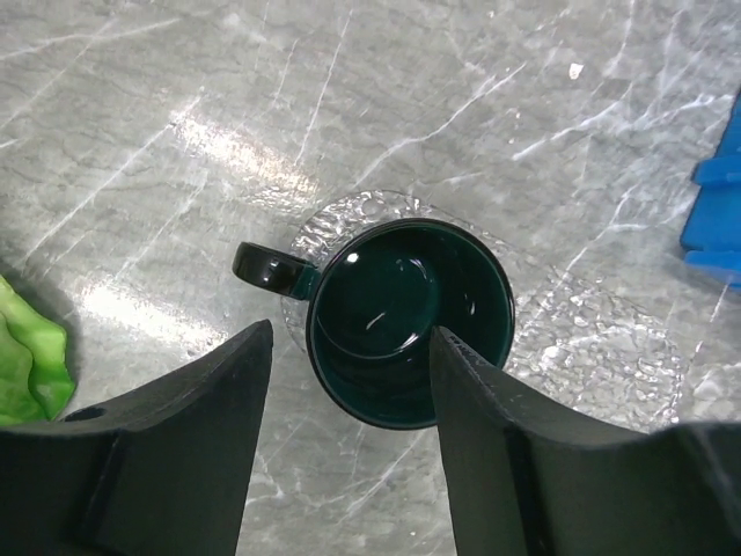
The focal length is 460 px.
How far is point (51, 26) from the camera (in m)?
0.224
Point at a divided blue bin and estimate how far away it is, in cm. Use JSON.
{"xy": [711, 236], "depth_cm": 29.0}
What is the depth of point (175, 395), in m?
0.086
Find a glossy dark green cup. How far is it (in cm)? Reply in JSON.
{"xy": [412, 275], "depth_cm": 25.6}
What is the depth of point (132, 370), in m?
0.250
